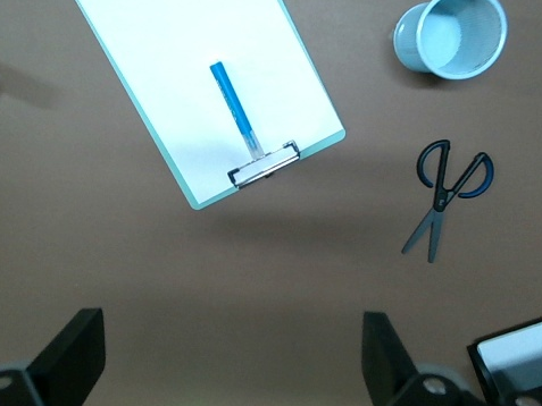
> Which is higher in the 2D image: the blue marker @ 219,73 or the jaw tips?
the blue marker @ 219,73
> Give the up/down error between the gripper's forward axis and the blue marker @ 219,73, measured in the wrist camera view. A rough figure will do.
up 125 mm
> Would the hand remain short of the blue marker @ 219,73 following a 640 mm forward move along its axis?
no
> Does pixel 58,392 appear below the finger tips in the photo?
yes
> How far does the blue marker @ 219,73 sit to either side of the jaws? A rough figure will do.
left 41 mm
